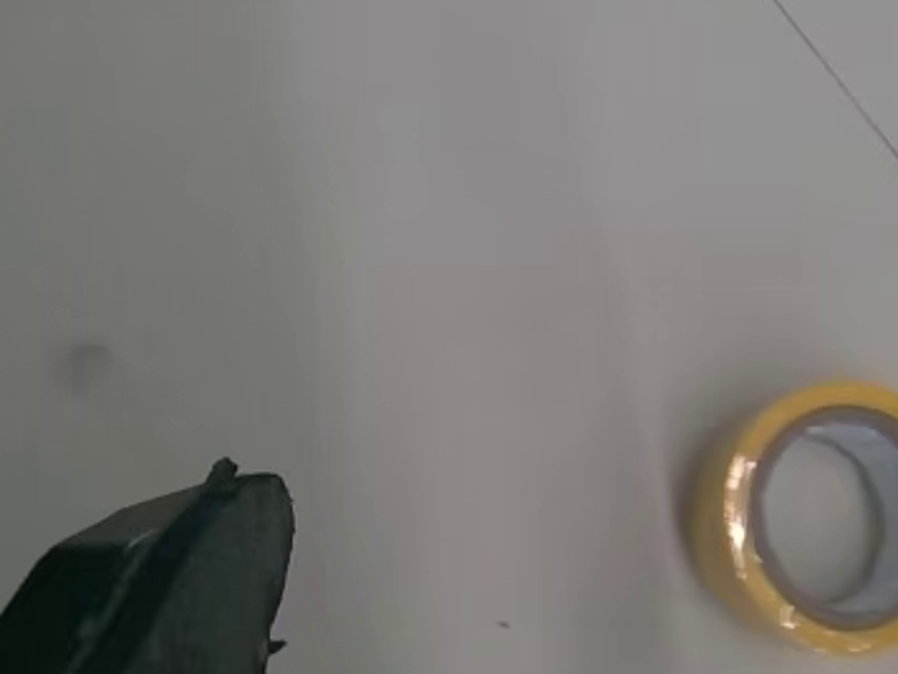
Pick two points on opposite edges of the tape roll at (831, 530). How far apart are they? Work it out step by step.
Real size: about 4.3 cm
Edges: (831, 384), (831, 650)
Size in the image = 650 - 384 = 266 px
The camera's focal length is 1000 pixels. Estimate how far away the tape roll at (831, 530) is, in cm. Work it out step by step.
Distance from the camera = focal length * real size / size in the image = 1000 * 4.3 / 266 = 16.2 cm
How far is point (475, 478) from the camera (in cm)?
16.0
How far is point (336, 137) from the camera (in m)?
0.165
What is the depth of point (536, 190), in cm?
17.1
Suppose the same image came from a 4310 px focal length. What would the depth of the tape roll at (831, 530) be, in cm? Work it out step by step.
Distance from the camera = focal length * real size / size in the image = 4310 * 4.3 / 266 = 69.7 cm
